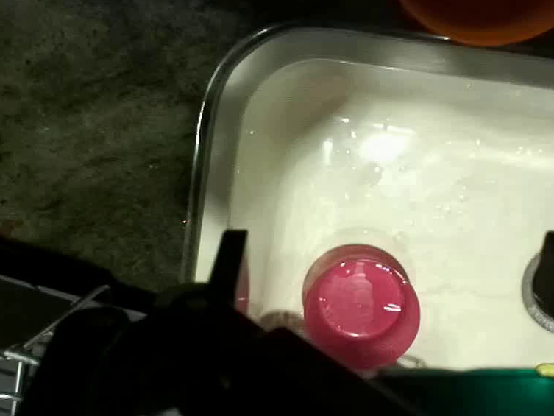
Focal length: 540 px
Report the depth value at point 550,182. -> 38.5 centimetres
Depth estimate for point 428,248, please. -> 42.0 centimetres
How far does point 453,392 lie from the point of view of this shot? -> 9.1 centimetres
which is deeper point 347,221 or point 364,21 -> point 347,221
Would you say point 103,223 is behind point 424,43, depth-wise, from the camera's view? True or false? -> true
